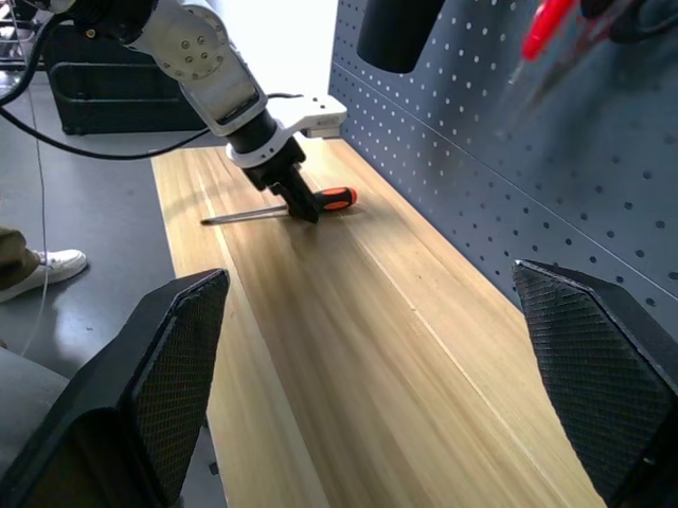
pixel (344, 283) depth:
400 millimeters.
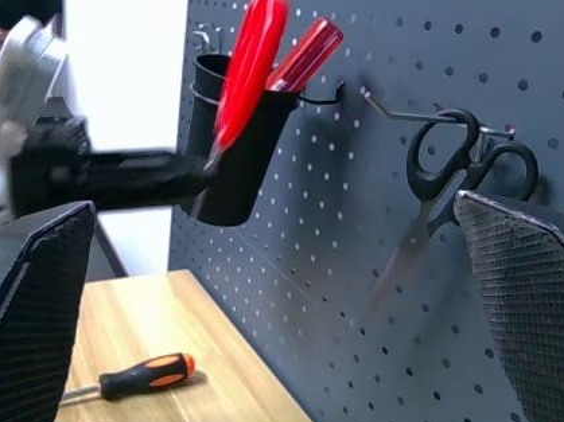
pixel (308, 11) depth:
423 millimeters.
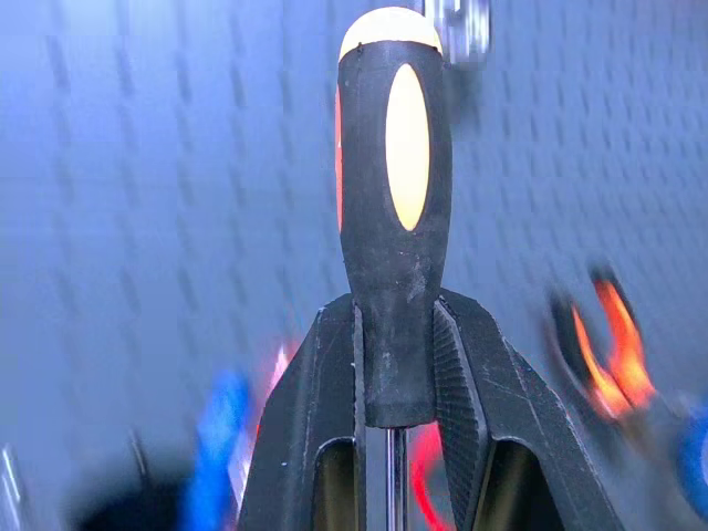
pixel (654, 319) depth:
383 millimeters.
